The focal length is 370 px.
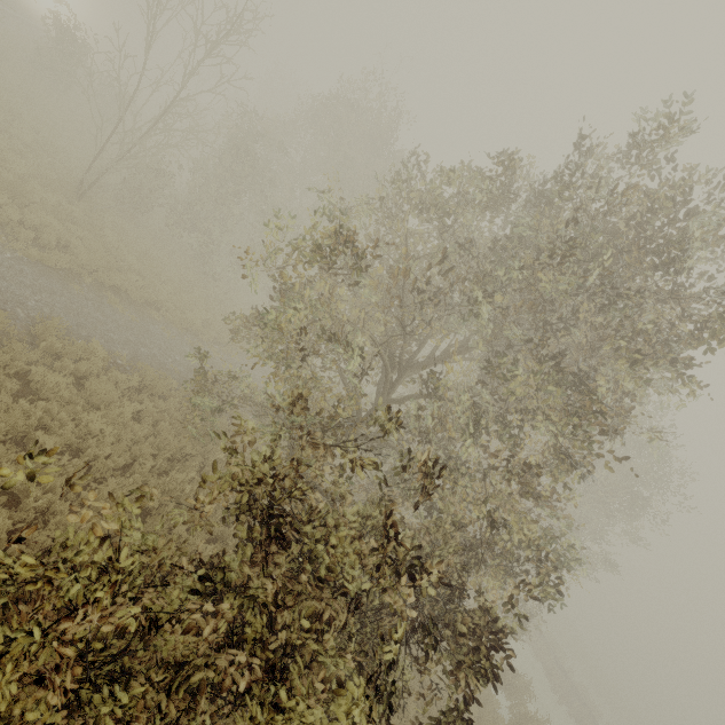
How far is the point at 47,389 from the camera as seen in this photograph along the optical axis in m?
7.92

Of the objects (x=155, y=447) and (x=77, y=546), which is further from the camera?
(x=155, y=447)

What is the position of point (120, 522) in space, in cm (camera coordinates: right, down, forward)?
(-207, 137, 315)

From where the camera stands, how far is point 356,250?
17.5ft

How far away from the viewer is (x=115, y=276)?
41.7 feet

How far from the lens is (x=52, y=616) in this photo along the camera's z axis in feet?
11.0

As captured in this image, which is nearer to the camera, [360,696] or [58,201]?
[360,696]

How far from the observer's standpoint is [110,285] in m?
12.8

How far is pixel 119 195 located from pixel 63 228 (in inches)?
277

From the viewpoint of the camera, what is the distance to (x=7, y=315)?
797cm

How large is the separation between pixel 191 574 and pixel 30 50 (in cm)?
2967

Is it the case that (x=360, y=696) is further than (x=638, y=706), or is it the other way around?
(x=638, y=706)

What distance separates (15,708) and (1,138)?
16.2 meters

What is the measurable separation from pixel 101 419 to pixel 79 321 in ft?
12.0

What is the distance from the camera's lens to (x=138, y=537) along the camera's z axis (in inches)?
125

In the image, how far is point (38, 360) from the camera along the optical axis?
27.8 feet

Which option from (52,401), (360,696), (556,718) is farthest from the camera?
(556,718)

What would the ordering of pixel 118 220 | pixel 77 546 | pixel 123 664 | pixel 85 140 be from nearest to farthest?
pixel 123 664 < pixel 77 546 < pixel 118 220 < pixel 85 140

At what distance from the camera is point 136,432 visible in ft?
30.7

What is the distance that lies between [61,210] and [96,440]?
28.3 ft
